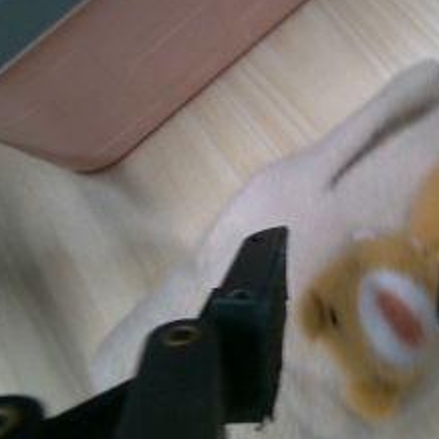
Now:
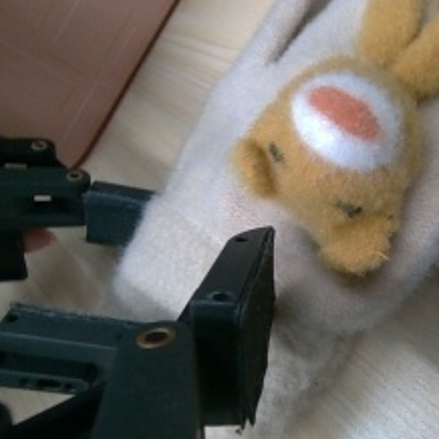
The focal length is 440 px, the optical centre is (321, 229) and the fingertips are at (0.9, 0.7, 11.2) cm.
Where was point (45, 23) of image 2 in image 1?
[134, 45]
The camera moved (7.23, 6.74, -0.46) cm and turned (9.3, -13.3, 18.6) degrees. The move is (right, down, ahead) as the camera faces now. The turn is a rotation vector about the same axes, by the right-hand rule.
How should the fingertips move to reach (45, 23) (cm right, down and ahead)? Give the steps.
In image 1: (134, 45)
Lens distortion: small
Without the rotation = (134, 45) rotated by (-9.3, 13.3, -18.6) degrees = (218, 179)
Shift in x = 218 - 45 = 173 px
Pixels from centre = 218 - 321 = -103 px
Depth = (focal length * move right - pixels from centre * move ahead) / shift = (440 * 7.23 - (-103) * (-0.46)) / 173 = (3181.2 - 47.38) / 173 = 3133.82 / 173 = 18.1 cm
Right of the camera: about -11.5 cm
Down from the camera: about -8.6 cm
Offset = (right, down, depth) - fingertips = (-11.5, -8.6, 18.1) - (0.9, 0.7, 11.2) = (-12.4, -9.3, 6.9) cm
Is that point where the fingertips would close? no
